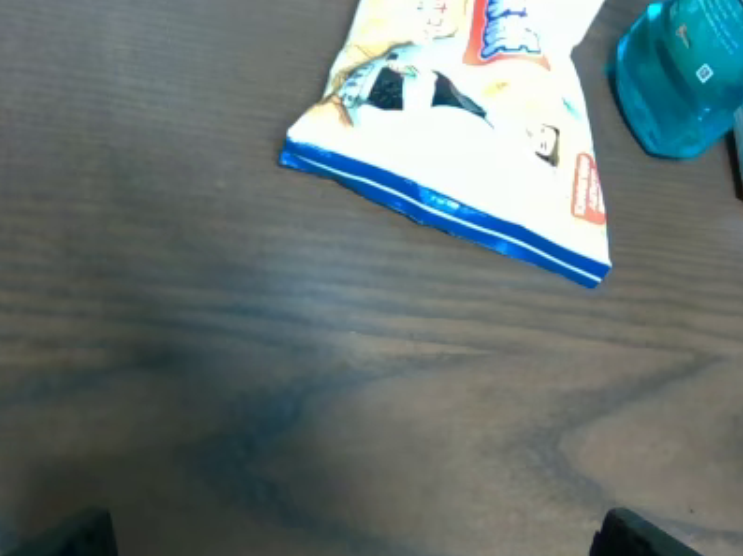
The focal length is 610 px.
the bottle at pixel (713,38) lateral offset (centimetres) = 16 to the right
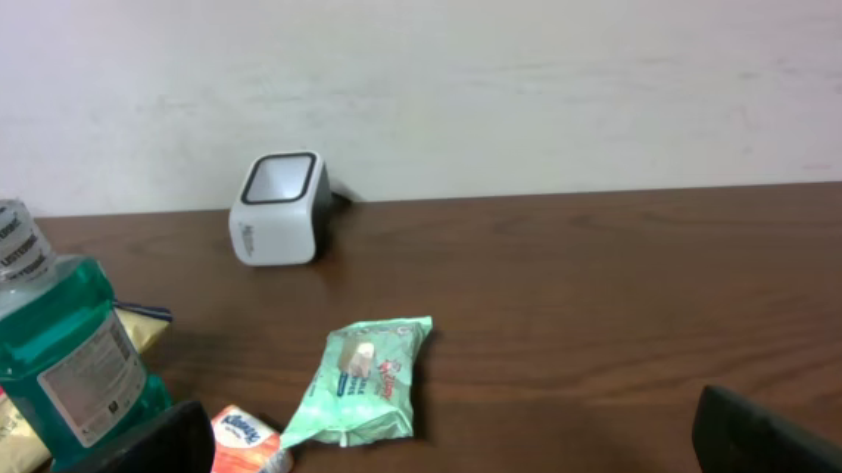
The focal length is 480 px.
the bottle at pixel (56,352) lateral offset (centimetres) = 20 to the left
